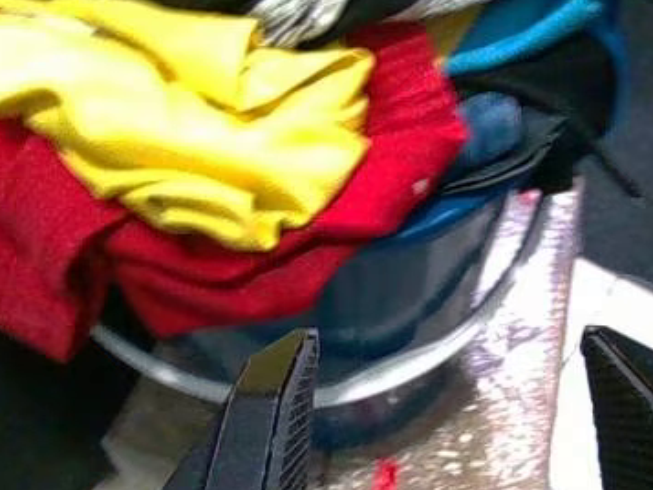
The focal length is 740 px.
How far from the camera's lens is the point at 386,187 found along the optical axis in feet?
0.929

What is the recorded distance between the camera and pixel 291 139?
27.2 cm

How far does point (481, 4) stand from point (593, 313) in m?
0.655

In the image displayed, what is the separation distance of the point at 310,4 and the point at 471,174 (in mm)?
97

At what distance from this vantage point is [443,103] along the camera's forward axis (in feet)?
0.940

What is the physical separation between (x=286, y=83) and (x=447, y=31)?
2.87 inches

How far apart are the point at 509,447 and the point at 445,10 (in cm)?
36.8

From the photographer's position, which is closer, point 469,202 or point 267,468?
point 267,468

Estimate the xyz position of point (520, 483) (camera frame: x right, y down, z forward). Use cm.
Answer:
(14.3, 17.7, 53.2)

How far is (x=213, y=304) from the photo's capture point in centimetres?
28.0

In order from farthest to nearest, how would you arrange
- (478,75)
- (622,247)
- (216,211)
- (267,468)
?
(622,247), (478,75), (216,211), (267,468)

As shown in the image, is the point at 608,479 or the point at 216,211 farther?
the point at 216,211

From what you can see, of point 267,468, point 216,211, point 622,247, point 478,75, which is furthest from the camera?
point 622,247

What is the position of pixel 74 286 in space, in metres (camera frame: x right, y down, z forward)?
(-0.100, 0.017, 0.297)

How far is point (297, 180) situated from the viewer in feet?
0.887

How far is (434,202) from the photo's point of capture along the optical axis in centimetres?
32.0

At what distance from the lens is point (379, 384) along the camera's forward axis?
0.433m

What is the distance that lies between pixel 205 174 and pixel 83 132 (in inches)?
1.75

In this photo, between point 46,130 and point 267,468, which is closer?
point 267,468

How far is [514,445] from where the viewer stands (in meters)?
0.547

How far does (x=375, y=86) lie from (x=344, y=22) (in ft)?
0.091

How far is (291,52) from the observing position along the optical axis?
0.295 m

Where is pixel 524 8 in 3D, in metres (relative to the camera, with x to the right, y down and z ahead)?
(0.083, -0.100, 0.308)
